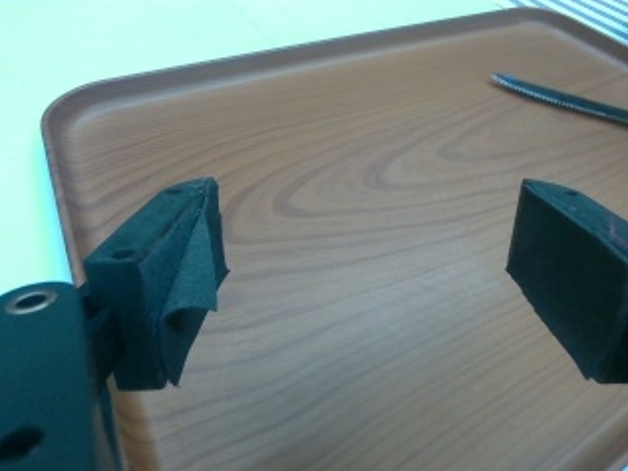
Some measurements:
the surface at (346, 418) or the surface at (543, 157) farther away: The surface at (543, 157)
the surface at (318, 235) or the surface at (102, 275) in front: The surface at (102, 275)
the surface at (203, 22) depth estimate: 32.3 cm
